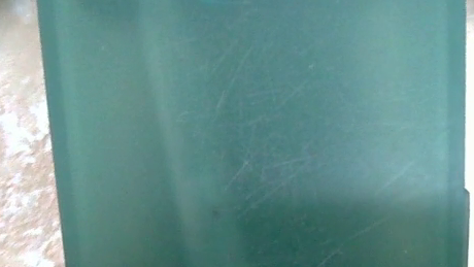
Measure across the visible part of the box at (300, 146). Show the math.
Physical span ≈ 6.3 cm
Endpoints: (53, 146), (464, 146)
Span in the image = 464 − 53 = 411 px
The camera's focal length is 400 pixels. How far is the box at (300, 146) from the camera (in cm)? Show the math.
Depth = focal length × physical span ÷ span in the image = 400 × 6.3 ÷ 411 = 6.1 cm
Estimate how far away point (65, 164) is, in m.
0.061
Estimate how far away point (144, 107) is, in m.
0.060
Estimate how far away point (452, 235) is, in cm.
6.2
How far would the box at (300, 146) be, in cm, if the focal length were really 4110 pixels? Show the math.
Depth = focal length × physical span ÷ span in the image = 4110 × 6.3 ÷ 411 = 63.0 cm
